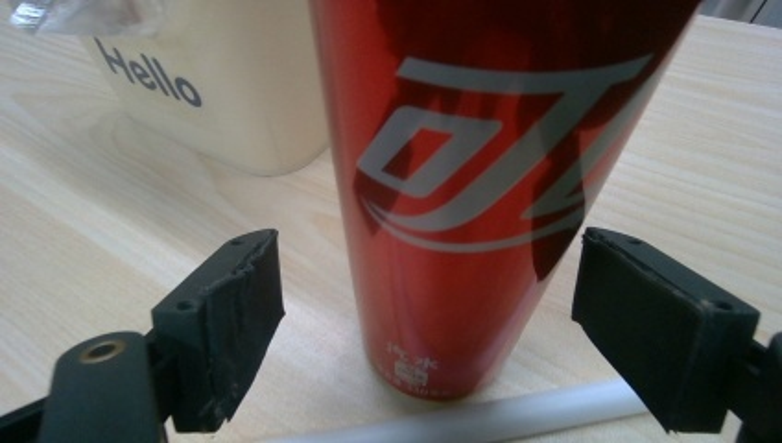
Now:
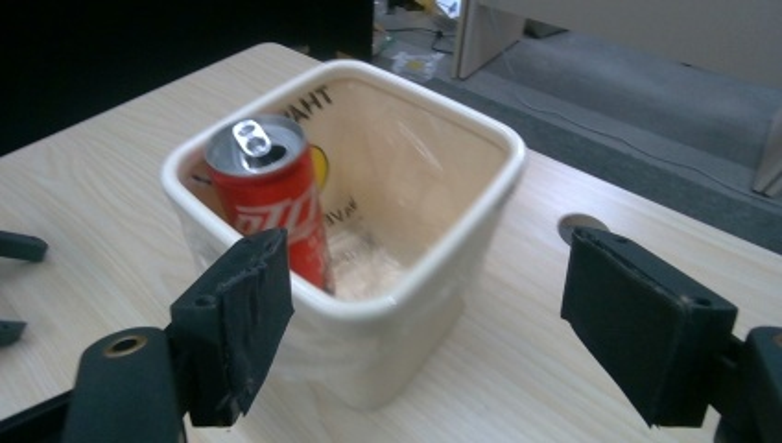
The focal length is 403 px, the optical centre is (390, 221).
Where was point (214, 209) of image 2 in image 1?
out of view
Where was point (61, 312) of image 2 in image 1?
out of view
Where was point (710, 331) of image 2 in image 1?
on the gripper
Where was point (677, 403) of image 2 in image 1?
on the gripper
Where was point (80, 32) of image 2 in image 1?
out of view
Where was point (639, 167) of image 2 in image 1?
hidden
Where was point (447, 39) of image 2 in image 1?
out of view
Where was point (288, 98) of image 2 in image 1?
out of view
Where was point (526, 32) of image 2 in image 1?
out of view
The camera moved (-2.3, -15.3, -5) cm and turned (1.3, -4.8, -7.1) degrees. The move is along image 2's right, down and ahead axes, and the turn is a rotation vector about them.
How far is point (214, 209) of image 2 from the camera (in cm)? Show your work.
Match in image 1: out of view, so can't triangulate
Estimated depth ≈ 23.7 cm
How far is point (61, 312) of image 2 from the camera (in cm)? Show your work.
Match in image 1: out of view, so can't triangulate
Estimated depth ≈ 31.6 cm
